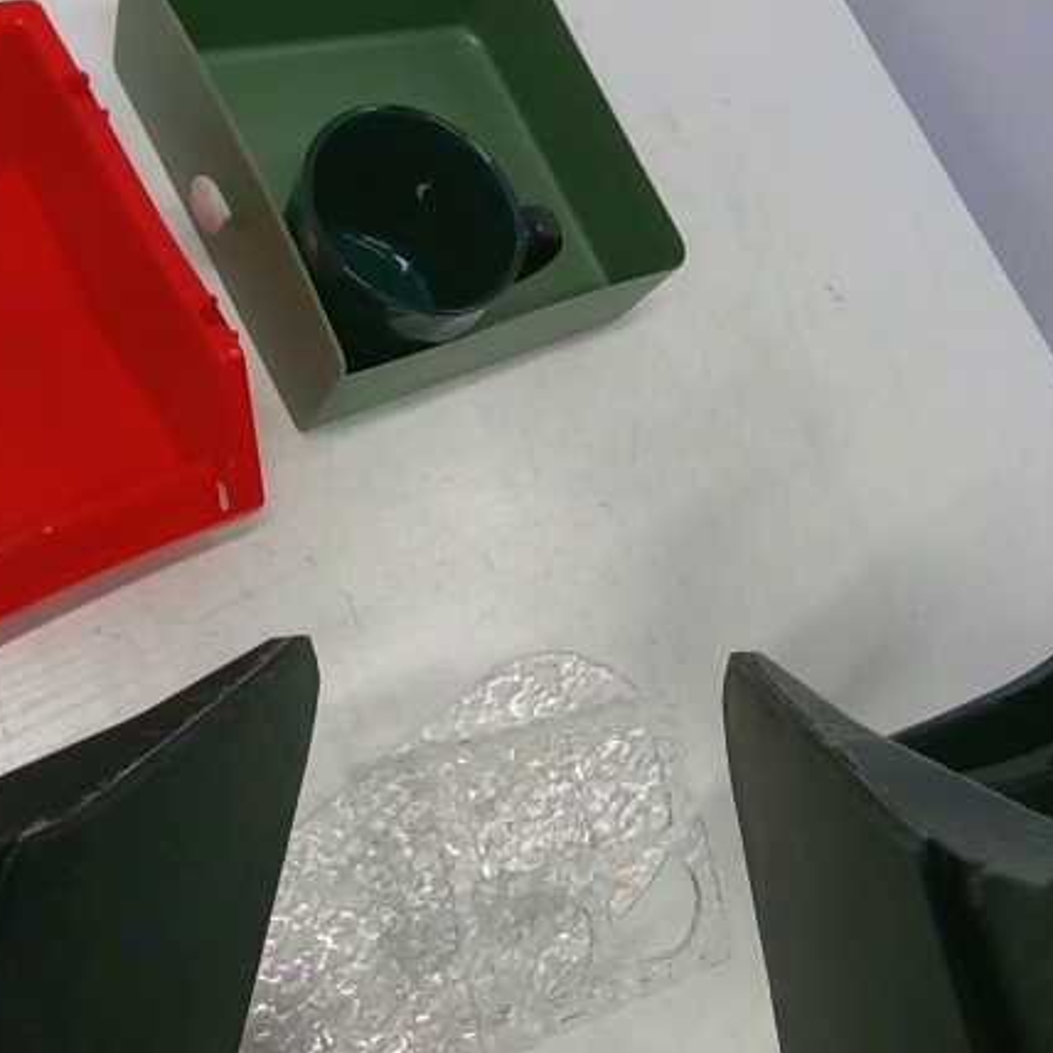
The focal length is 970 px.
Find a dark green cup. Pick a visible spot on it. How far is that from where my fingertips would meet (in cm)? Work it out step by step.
Where the fingertips would meet: at (516, 668), depth ≈ 14.9 cm
Dark green cup: at (414, 232), depth ≈ 41.7 cm
Ahead = object depth − fingertip depth = 41.7 − 14.9 = 26.8 cm
Right of the fingertips ≈ -5.3 cm
Down from the fingertips ≈ -15.7 cm
Straight-line distance = √(ahead² + right² + down²) = √(26.8² + (-5.3)² + (-15.7)²) = 31.5 cm
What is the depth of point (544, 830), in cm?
40.7
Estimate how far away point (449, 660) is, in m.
0.41
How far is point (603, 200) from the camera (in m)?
0.48
